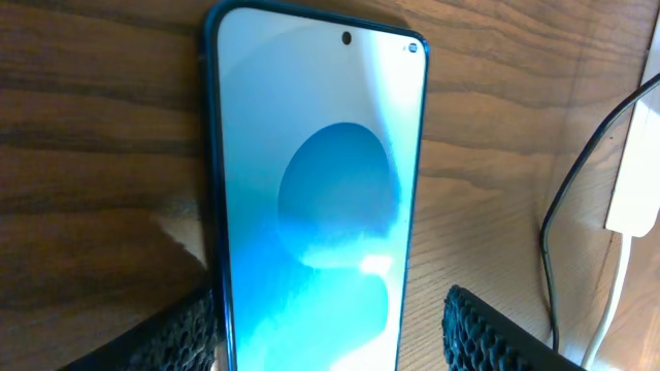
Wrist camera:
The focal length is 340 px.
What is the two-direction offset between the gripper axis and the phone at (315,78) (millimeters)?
The gripper should go 4 mm to the left and 59 mm up.
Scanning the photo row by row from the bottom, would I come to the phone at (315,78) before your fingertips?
No.
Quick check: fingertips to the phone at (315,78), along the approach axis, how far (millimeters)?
It's 19 mm.
